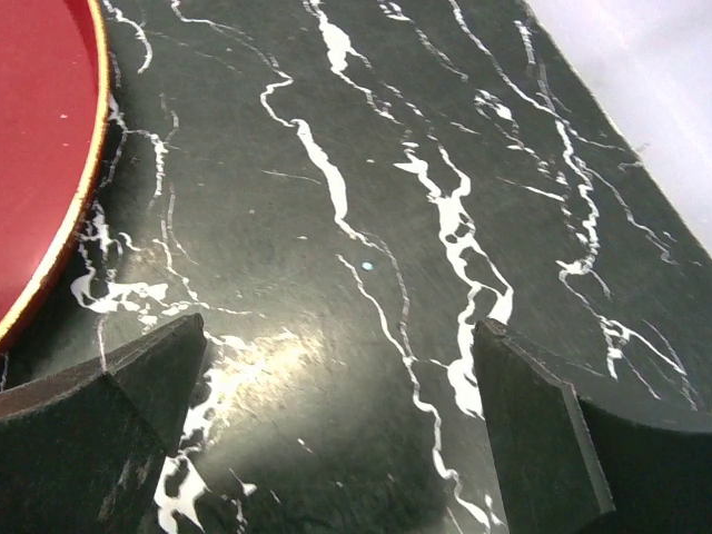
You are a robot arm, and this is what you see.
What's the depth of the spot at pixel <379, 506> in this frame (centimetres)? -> 16.3 centimetres
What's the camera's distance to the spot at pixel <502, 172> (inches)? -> 8.6 inches
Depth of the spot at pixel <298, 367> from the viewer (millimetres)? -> 173 millimetres
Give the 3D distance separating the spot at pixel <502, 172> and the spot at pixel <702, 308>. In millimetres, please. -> 110 millimetres
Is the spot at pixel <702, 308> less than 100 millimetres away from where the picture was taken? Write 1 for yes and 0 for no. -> 0
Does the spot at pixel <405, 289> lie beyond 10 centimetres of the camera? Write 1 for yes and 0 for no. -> 1
